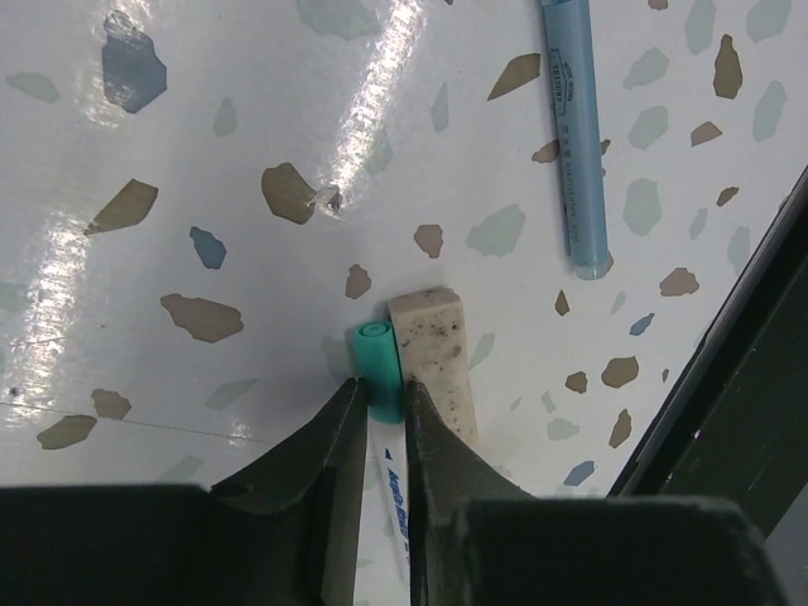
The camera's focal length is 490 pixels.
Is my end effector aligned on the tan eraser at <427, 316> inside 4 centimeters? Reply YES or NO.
YES
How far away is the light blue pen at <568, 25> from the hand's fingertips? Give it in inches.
4.4 inches
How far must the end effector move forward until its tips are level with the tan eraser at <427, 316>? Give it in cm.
1.1 centimeters
